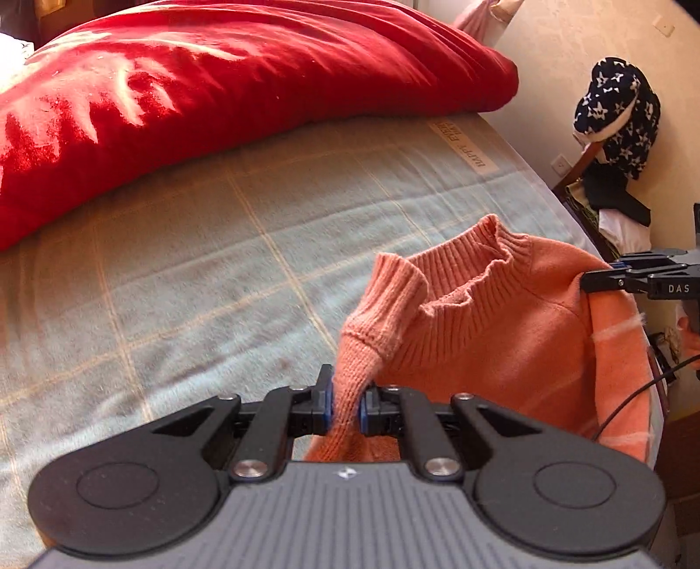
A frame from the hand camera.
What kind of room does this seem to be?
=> A bedroom
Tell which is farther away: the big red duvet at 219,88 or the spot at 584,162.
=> the spot at 584,162
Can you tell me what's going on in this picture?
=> Two black grippers are at an orange high-necked sweater lying on a checked bed cover, with a bulky red bundle of fabric behind it.
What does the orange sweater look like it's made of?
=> Ribbed knit fabric
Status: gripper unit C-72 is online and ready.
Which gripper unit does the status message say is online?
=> C-72
